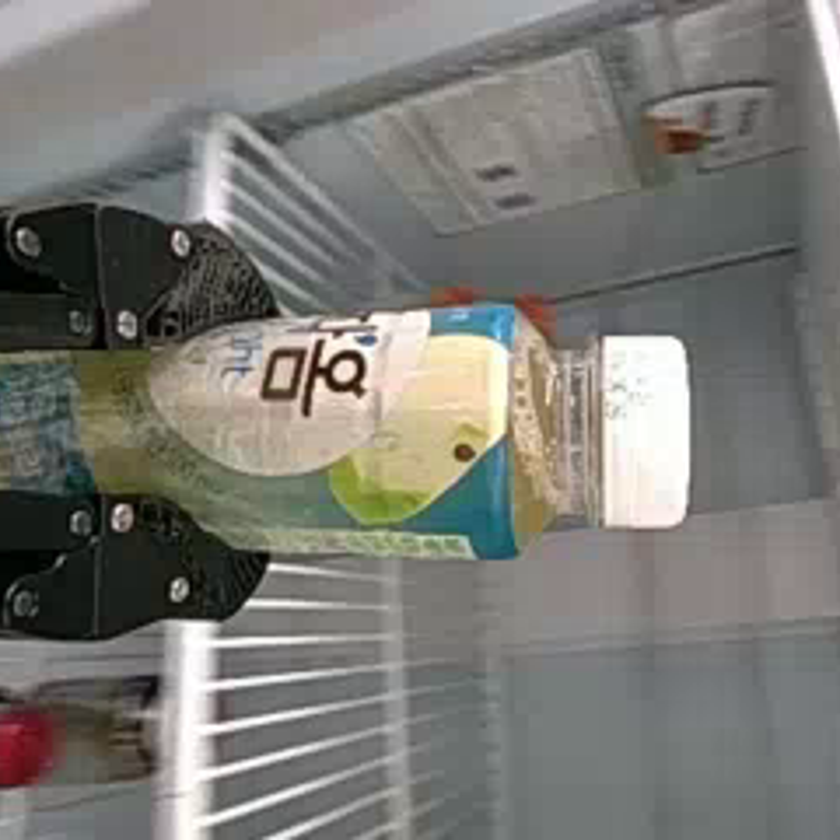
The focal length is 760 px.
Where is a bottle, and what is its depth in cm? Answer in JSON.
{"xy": [383, 432], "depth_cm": 14.1}
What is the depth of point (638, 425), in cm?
14.4
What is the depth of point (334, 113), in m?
0.408
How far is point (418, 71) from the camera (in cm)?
38.3
